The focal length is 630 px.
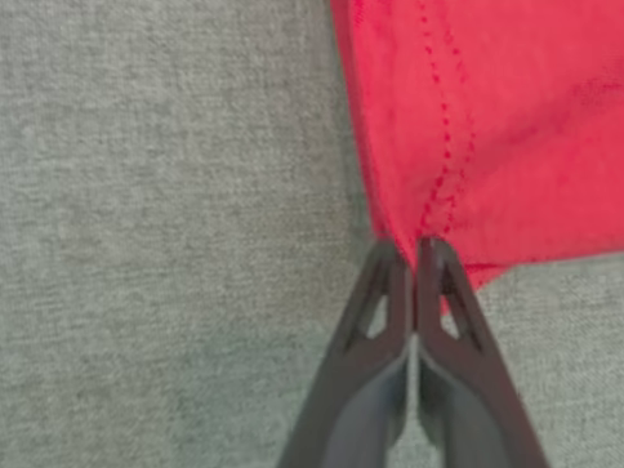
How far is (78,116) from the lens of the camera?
0.120 m

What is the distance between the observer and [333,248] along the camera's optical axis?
127mm

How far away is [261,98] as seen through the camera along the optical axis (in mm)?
125

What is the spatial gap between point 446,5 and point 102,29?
0.068 m

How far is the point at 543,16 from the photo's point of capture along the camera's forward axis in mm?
134

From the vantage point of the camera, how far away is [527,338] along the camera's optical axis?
135 millimetres

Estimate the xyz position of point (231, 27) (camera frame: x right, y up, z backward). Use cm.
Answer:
(-1.5, 4.0, -12.5)

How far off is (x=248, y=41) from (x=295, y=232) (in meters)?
0.039

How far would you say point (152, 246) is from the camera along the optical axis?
0.122 meters

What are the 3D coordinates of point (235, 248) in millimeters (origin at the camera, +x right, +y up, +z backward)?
(-14, -3, -124)

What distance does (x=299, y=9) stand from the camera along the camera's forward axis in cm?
12.7

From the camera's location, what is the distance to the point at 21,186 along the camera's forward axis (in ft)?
0.390

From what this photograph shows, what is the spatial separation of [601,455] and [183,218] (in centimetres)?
10.8

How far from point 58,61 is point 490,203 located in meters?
0.088

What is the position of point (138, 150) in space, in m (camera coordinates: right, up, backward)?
(-0.032, 0.016, -0.122)

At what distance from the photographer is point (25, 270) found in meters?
0.119

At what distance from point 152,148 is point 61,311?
0.034m

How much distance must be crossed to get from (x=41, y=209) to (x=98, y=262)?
1.4 centimetres
